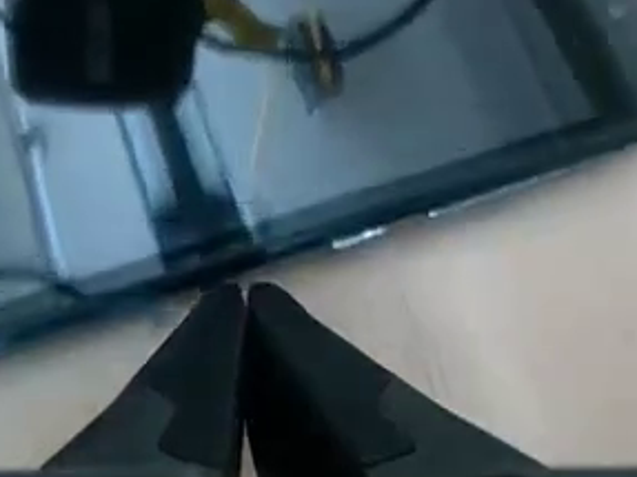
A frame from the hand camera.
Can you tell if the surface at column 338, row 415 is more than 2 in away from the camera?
yes
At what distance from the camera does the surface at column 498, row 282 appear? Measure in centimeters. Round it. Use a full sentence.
The surface at column 498, row 282 has a depth from the camera of 12 cm.
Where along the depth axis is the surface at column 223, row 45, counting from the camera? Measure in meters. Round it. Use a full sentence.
The surface at column 223, row 45 appears at a camera distance of 0.12 m.
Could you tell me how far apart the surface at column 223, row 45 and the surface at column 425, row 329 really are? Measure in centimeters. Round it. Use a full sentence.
The Euclidean distance from the surface at column 223, row 45 to the surface at column 425, row 329 measures 6 cm.
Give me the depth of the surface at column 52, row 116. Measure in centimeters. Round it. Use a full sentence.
From the lens, the surface at column 52, row 116 is about 12 cm away.
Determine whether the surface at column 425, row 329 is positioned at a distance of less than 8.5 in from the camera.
yes
